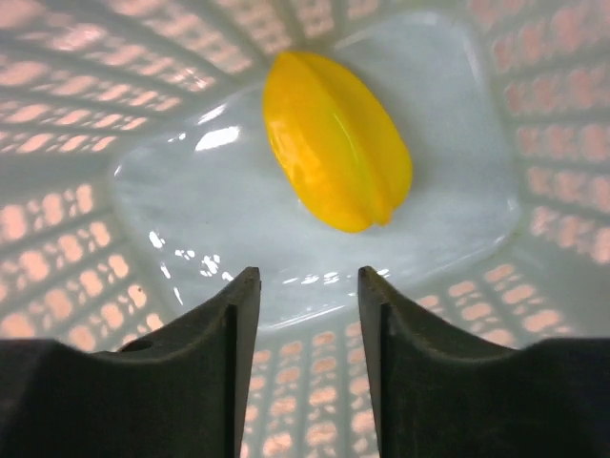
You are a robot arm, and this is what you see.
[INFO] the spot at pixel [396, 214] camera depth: 23.2 cm.
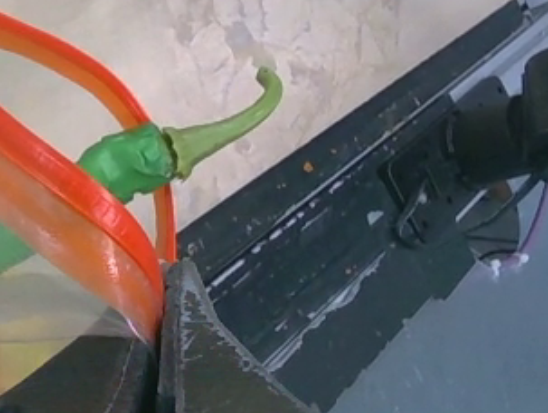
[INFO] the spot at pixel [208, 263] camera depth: 42.6 cm.
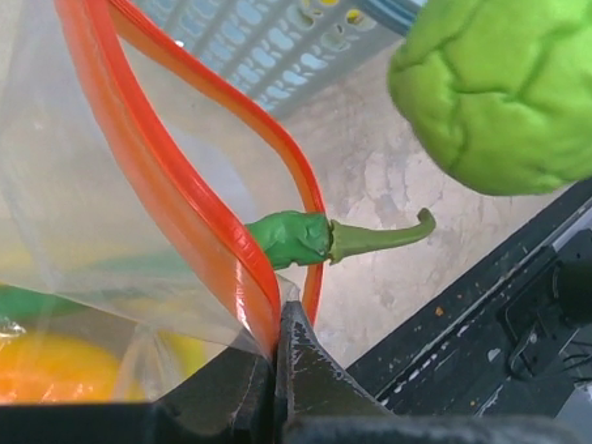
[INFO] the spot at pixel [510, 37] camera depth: 11.3 cm.
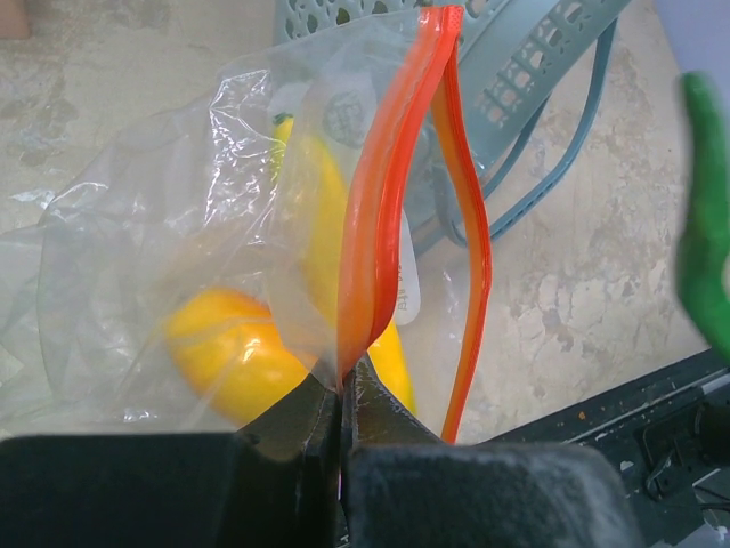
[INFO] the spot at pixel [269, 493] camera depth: 4.4 cm.
